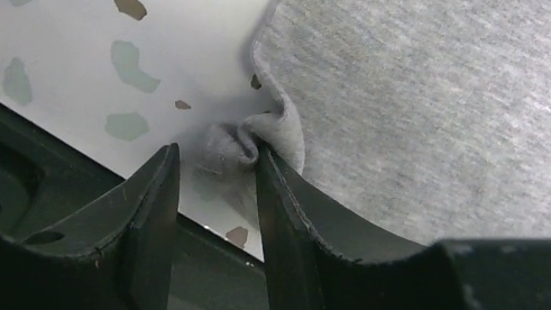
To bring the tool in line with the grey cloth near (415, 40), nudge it right.
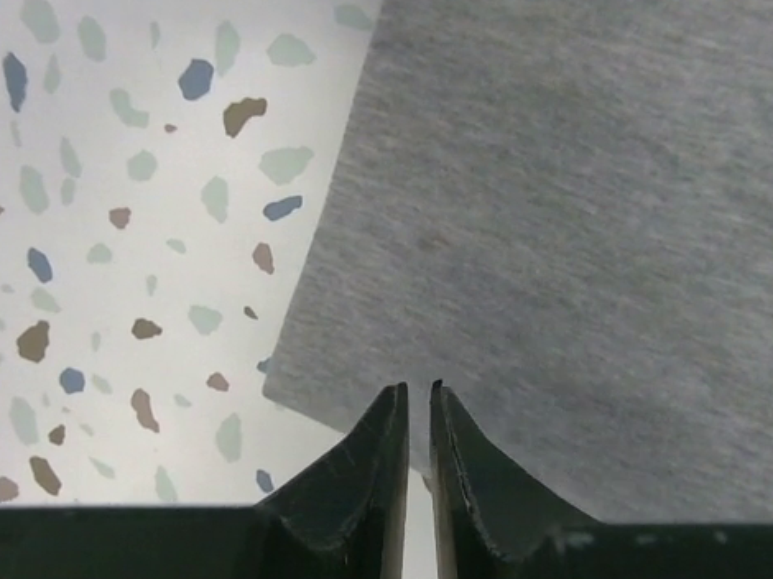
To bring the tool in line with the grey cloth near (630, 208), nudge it right.
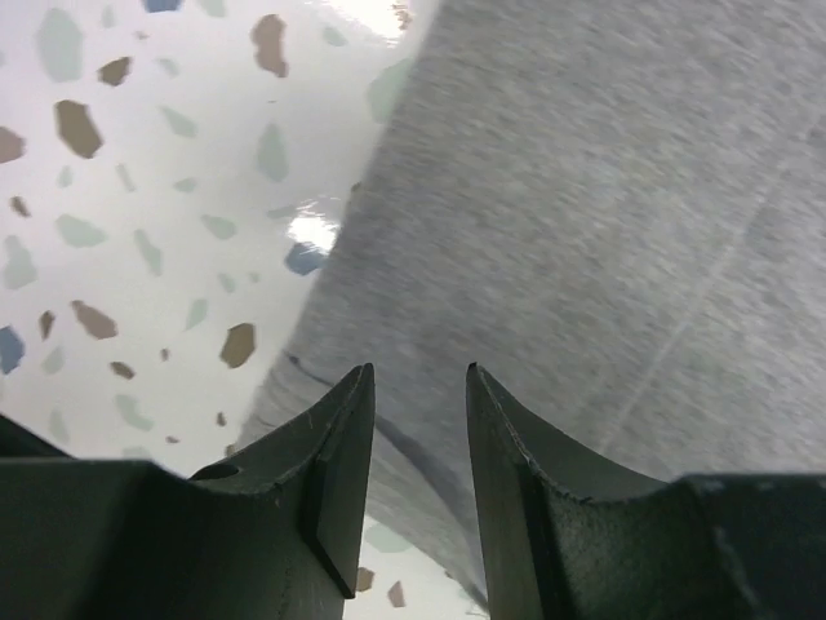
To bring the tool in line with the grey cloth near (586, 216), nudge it right.
